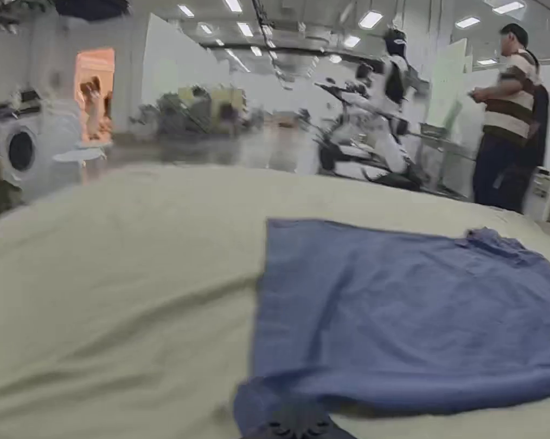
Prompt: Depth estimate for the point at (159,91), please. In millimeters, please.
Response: ~7048 mm

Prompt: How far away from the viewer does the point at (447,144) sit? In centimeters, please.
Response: ~355.1 cm

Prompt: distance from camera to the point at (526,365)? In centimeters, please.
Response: ~24.4 cm

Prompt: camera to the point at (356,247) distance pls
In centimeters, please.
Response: ~52.5 cm

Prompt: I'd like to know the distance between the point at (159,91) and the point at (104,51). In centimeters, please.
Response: ~179.5 cm

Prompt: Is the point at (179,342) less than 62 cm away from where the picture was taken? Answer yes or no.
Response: yes

